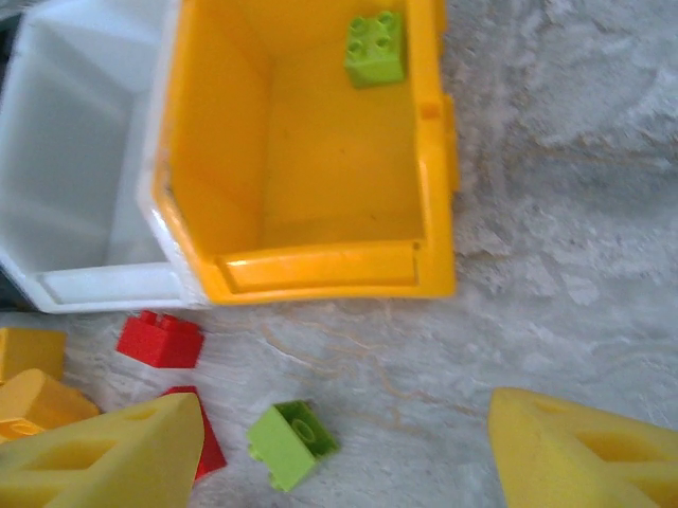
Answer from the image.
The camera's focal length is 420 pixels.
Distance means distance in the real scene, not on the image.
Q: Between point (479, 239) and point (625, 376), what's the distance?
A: 8.4 cm
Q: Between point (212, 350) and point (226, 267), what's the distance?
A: 6.9 cm
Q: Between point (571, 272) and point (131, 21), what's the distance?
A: 28.1 cm
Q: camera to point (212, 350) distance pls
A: 23.8 cm
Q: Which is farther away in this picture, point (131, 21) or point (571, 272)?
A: point (131, 21)
